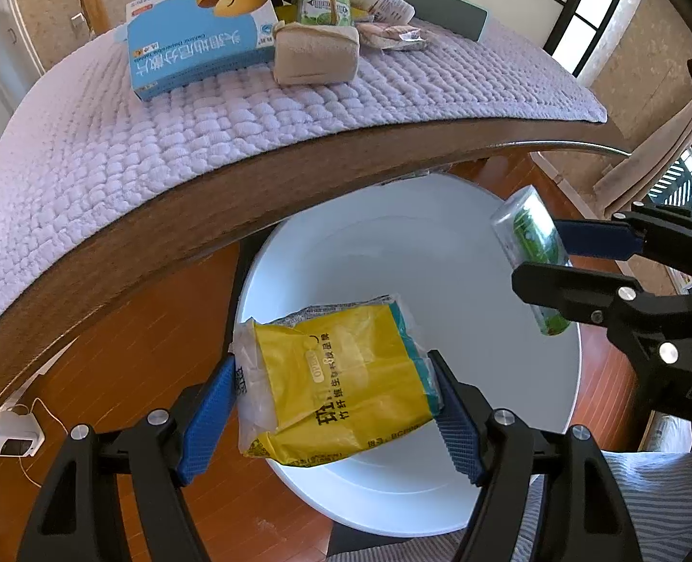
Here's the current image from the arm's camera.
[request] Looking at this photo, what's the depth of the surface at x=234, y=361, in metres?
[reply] 0.095 metres
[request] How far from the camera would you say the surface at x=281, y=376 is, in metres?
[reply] 0.084 metres
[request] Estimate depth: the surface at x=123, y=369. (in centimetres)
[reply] 72.6 centimetres
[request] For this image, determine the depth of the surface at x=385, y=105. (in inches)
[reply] 5.3 inches
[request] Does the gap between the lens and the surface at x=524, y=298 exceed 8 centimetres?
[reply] Yes
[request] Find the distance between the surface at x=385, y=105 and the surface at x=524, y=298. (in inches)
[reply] 4.6 inches
